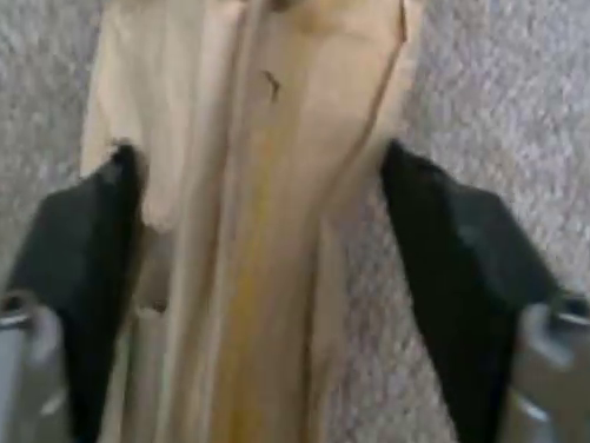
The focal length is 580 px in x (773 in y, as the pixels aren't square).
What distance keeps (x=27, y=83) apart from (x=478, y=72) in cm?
11.7

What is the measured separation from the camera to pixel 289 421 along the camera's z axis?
0.12m

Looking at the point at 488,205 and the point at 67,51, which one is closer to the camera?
the point at 488,205

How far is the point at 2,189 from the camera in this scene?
126mm

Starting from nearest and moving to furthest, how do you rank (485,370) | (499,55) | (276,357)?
(485,370) < (276,357) < (499,55)

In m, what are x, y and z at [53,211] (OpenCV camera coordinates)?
(-0.043, -0.001, 0.095)

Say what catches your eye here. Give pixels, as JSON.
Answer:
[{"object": "crumpled tan paper", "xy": [254, 64]}]

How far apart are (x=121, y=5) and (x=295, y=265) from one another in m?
0.06

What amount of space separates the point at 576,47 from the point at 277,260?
0.10 m

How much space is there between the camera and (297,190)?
0.12m

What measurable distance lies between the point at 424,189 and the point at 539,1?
79 mm

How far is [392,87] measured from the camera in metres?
0.13

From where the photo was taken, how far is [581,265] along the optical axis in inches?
6.39

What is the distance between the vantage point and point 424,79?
0.512 ft

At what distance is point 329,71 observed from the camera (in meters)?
0.13

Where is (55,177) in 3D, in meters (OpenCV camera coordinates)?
(-0.057, -0.008, 0.129)

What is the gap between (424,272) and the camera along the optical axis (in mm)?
113

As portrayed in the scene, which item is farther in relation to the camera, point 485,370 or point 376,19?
point 376,19
